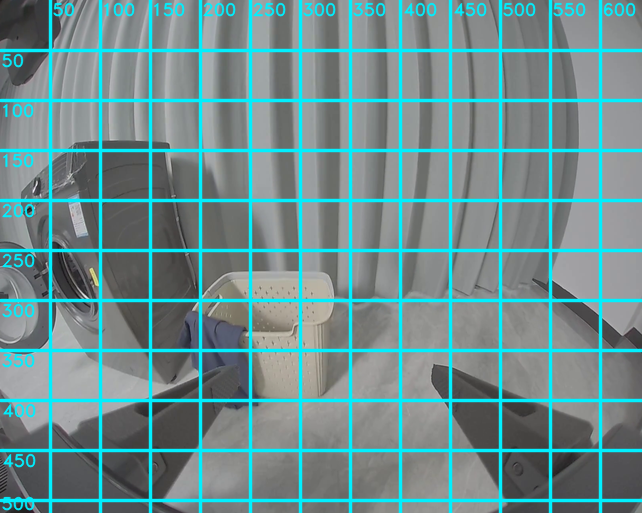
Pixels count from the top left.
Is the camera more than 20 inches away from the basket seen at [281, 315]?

Yes

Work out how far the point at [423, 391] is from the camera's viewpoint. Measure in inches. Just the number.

23.2

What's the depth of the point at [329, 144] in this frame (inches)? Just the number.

31.0

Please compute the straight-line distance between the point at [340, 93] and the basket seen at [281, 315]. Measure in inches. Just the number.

36.6

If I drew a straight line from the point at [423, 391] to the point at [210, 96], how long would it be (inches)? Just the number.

54.6

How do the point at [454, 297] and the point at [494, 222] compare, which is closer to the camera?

point at [494, 222]

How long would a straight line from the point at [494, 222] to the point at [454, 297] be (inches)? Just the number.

19.5

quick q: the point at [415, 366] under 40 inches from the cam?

Yes

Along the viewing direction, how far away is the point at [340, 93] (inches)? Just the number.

28.8

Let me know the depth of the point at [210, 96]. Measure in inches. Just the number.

25.9

